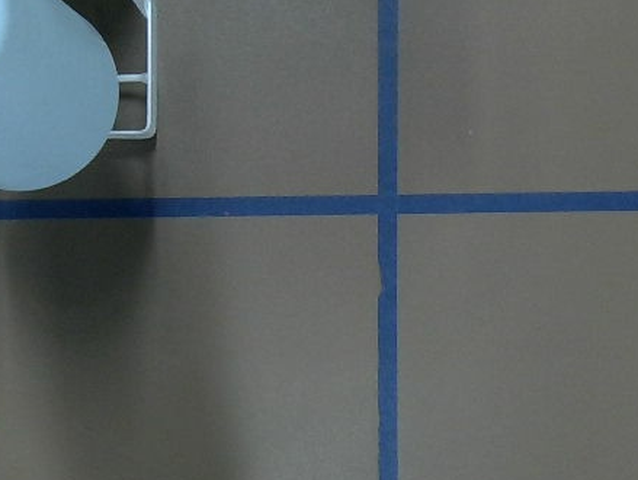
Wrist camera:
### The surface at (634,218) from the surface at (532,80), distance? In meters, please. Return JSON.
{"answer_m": 0.086}

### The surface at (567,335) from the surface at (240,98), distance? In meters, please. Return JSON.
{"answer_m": 0.203}

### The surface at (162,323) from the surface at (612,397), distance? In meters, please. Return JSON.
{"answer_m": 0.232}

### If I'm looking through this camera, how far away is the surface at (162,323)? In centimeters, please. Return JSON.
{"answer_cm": 33.7}

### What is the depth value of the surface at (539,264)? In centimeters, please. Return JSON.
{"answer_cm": 34.4}

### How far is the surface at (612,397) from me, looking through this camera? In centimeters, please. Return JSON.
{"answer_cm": 34.5}

